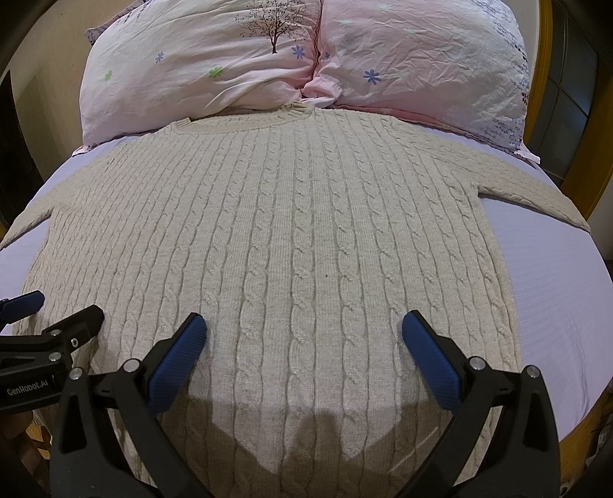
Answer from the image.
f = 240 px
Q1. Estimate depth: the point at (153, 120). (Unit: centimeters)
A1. 29.4 cm.

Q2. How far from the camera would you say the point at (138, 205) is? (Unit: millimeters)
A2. 171 mm.

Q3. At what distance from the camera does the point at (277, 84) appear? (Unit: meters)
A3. 0.282 m.

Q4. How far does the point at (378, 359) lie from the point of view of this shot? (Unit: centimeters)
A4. 10.1 cm.

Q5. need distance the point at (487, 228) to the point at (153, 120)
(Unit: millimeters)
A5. 479 mm.

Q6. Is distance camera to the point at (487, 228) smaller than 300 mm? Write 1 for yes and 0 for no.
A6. 1

